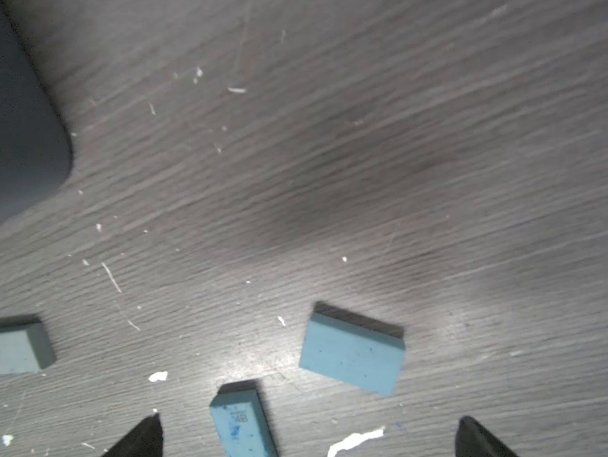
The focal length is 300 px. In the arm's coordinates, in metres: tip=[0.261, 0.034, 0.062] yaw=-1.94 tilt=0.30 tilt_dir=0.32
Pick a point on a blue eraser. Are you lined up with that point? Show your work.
Blue eraser: pixel (354, 354)
Spot straight below the gripper: (337, 353)
Error right in the picture: about 0.009 m
Error up in the picture: about 0.000 m
Picture right, in the arm's axes = (cos(yaw), sin(yaw)) = (cos(-1.94), sin(-1.94)) = (-0.361, -0.933)
Picture up, in the arm's axes = (-sin(yaw), cos(yaw)) = (0.933, -0.361)
Move = error right * picture right + error up * picture up = 0.009 * (-0.361, -0.933) + 0.000 * (0.933, -0.361) = (-0.003, -0.008) m
New position = tip + move = (0.261, 0.034) + (-0.003, -0.008) = (0.258, 0.026) m
Distance to move = sqrt((-0.003)^2 + (-0.008)^2) = 0.009 m
Lined up (within 0.02 m)? 0.009 < 0.02, so yes
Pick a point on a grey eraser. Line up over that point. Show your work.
Grey eraser: pixel (10, 351)
Spot straight below the gripper: (337, 353)
Error right in the picture: about -0.192 m
Error up in the picture: about -0.020 m
Picture right, in the arm's axes = (cos(yaw), sin(yaw)) = (cos(-1.94), sin(-1.94)) = (-0.361, -0.933)
Picture up, in the arm's axes = (-sin(yaw), cos(yaw)) = (0.933, -0.361)
Move = error right * picture right + error up * picture up = -0.192 * (-0.361, -0.933) + (-0.020) * (0.933, -0.361) = (0.051, 0.186) m
New position = tip + move = (0.261, 0.034) + (0.051, 0.186) = (0.312, 0.220) m
Distance to move = sqrt(0.051^2 + 0.186^2) = 0.193 m
Lined up before the move (within 0.02 m)? 0.193 >= 0.02, so no
